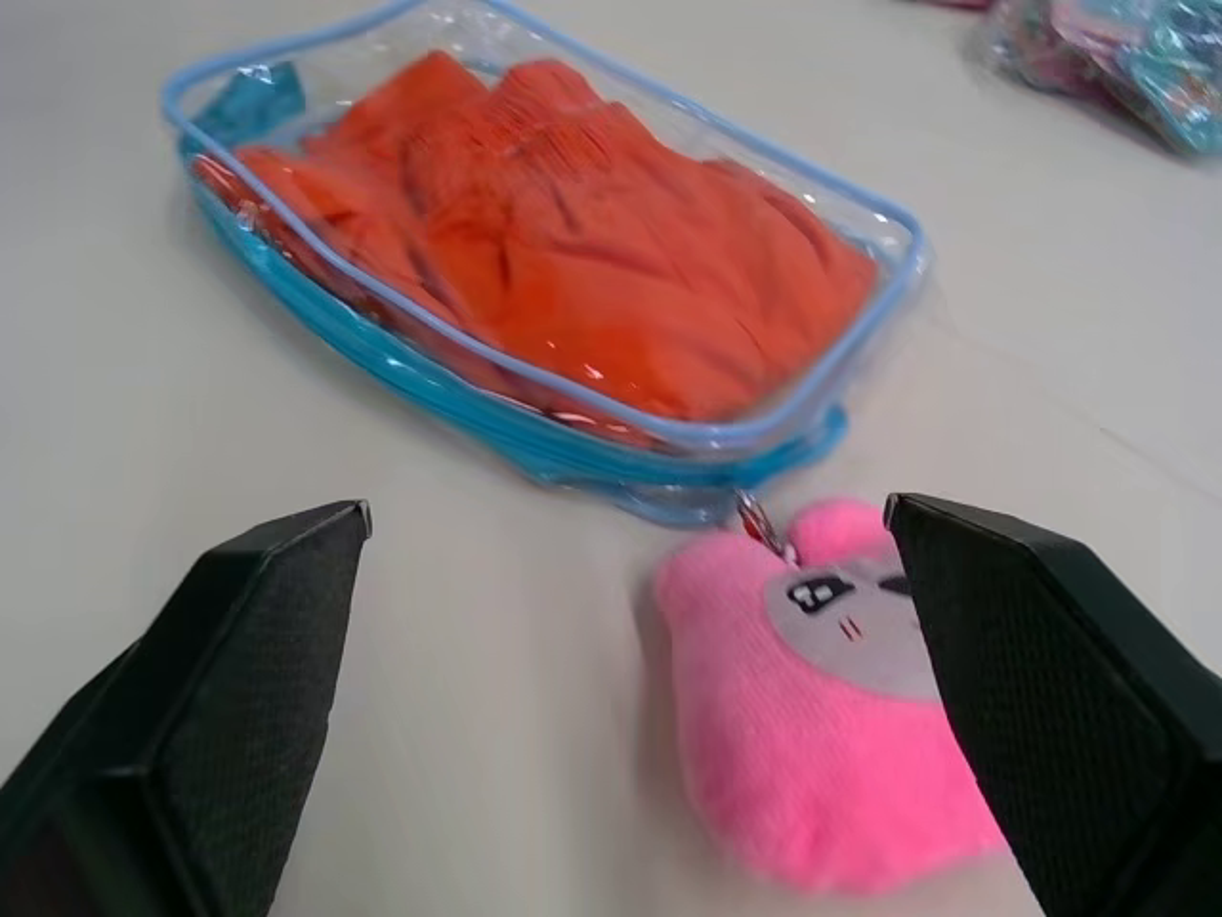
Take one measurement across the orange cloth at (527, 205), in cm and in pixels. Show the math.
Real size ≈ 19.9 cm
Opposite edges: (354, 106), (807, 365)
Size in the image = √((807 − 354)² + (365 − 106)²) = 522 px
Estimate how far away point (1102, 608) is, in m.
0.066
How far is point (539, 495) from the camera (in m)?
0.234
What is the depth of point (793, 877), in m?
0.139
